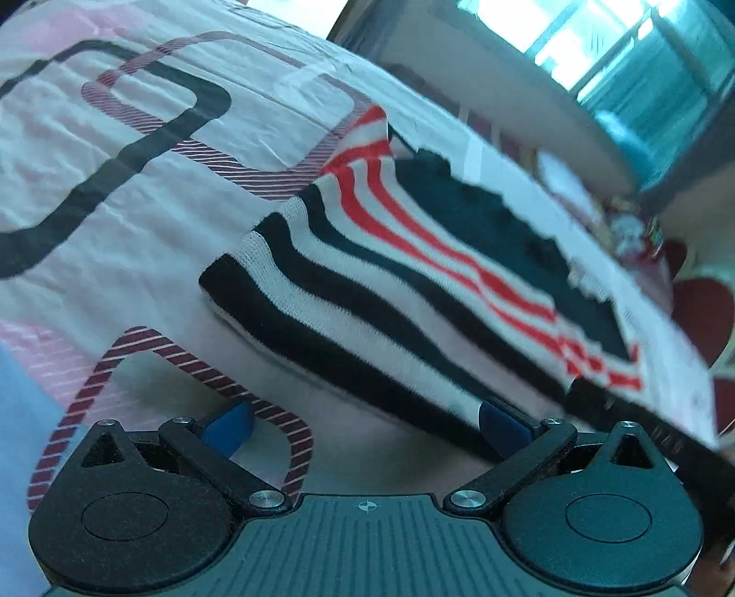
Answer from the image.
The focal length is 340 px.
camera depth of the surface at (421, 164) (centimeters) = 27.5
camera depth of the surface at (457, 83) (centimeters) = 144.8
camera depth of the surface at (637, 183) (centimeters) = 155.5
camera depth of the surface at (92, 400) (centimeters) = 10.6
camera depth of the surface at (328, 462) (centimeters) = 14.7
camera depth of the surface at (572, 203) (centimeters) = 116.6
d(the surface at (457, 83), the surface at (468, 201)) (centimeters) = 166.3
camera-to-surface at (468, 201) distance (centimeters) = 28.6
